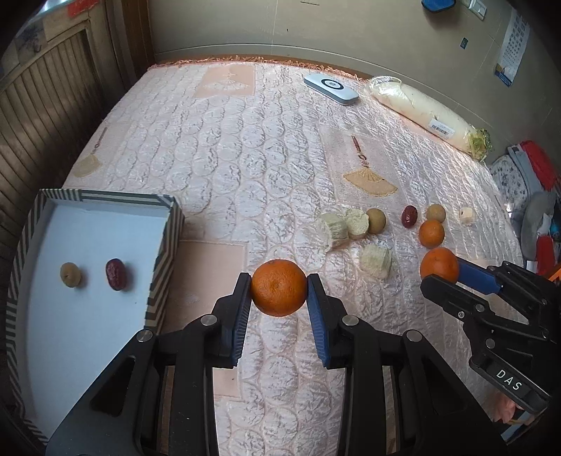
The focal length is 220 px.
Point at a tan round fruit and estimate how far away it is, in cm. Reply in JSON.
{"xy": [377, 217], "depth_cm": 19.6}
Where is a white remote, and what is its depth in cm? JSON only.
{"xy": [322, 82], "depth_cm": 31.5}
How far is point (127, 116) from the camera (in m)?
0.257
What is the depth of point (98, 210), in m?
0.179
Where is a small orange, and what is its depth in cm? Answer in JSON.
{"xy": [279, 284], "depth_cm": 10.8}
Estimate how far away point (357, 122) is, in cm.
29.8
